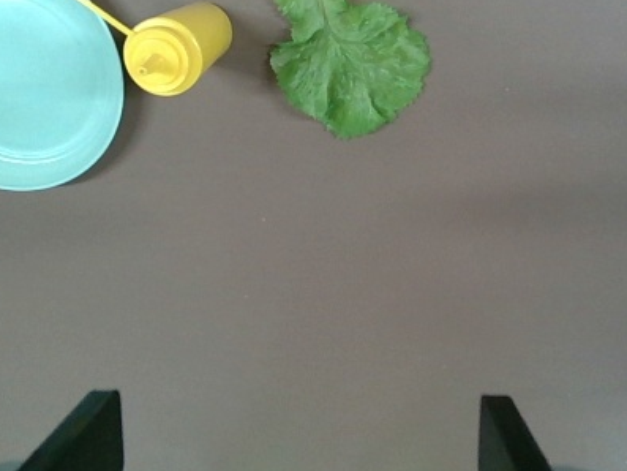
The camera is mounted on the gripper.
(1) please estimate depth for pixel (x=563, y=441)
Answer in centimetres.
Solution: 65.2
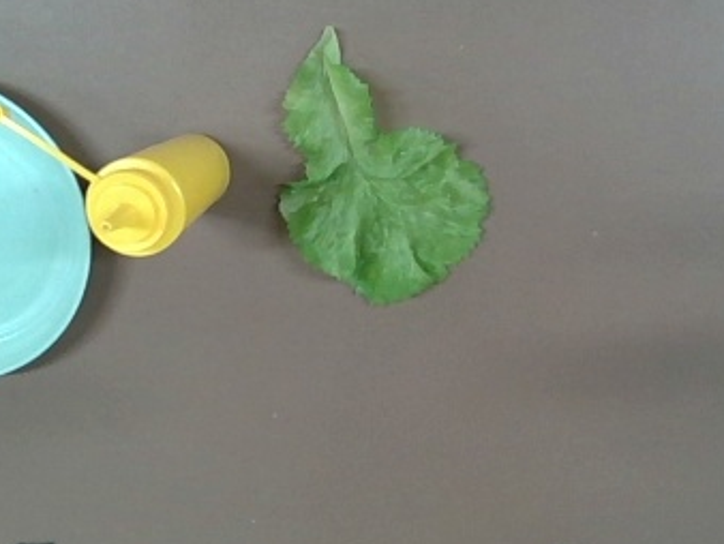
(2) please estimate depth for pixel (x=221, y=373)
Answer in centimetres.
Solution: 55.9
